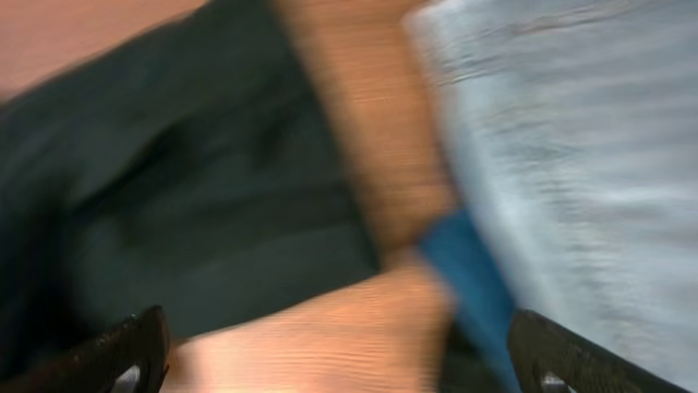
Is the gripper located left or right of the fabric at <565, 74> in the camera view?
Left
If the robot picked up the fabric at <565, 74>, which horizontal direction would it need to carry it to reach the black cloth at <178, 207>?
Left
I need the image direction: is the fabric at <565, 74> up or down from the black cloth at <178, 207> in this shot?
Up
